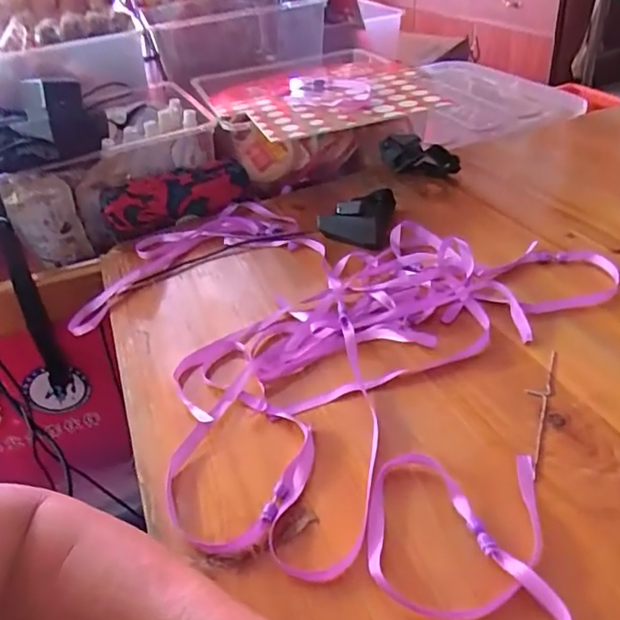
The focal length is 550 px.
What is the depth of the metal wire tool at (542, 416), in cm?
38.1
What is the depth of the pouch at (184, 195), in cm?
68.3
